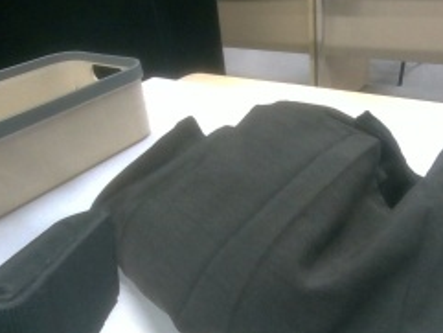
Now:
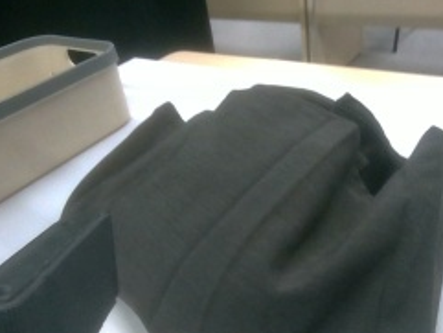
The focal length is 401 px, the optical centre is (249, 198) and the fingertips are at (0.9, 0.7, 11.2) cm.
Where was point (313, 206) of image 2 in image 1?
[338, 211]
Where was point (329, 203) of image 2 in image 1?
[352, 211]
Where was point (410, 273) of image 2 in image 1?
[432, 277]
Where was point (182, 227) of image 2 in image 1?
[211, 227]
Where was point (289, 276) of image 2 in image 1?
[317, 274]
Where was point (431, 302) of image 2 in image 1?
out of view
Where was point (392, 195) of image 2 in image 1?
[414, 204]
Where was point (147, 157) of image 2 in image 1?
[173, 164]
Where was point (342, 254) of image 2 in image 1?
[368, 255]
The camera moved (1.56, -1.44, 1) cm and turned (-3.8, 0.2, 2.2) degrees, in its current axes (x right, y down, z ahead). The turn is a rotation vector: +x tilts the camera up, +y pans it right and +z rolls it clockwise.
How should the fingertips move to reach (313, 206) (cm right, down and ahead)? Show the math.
Match in image 1: (338, 211)
Lens distortion: small
Corrected for the turn = (338, 211) rotated by (3.8, -0.2, -2.2) degrees = (336, 181)
Shift in y = 181 - 206 = -25 px
Pixels from centre = 181 - 198 = -17 px
Depth = (focal length * move down - pixels from centre * move ahead) / shift = (401 * (-1.44) - (-17) * 1) / (-25) = (-577.44 - (-17)) / (-25) = -560.44 / (-25) = 22.4 cm
Right of the camera = (x - centre x) * depth / focal length = (313 - 249) * 22.4 / 401 = 3.6 cm
Down from the camera = (y - centre y) * depth / focal length = (206 - 198) * 22.4 / 401 = 0.4 cm
From the fingertips = (right, down, depth) - fingertips = (3.6, 0.4, 22.4) - (0.9, 0.7, 11.2) = (2.7, -0.3, 11.2) cm
Would the fingertips close on that exact spot? no
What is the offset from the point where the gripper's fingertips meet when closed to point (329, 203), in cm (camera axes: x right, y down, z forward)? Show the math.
Match in image 1: (352, 211)
Lens distortion: small
Corrected for the turn = (352, 211) rotated by (3.8, -0.2, -2.2) degrees = (350, 180)
Shift in y = 180 - 203 = -23 px
Pixels from centre = 180 - 198 = -18 px
Depth = (focal length * move down - pixels from centre * move ahead) / shift = (401 * (-1.44) - (-18) * 1) / (-23) = (-577.44 - (-18)) / (-23) = -559.44 / (-23) = 24.3 cm
Right of the camera = (x - centre x) * depth / focal length = (329 - 249) * 24.3 / 401 = 4.8 cm
Down from the camera = (y - centre y) * depth / focal length = (203 - 198) * 24.3 / 401 = 0.3 cm
From the fingertips = (right, down, depth) - fingertips = (4.8, 0.3, 24.3) - (0.9, 0.7, 11.2) = (3.9, -0.4, 13.1) cm
Would the fingertips close on that exact spot? no
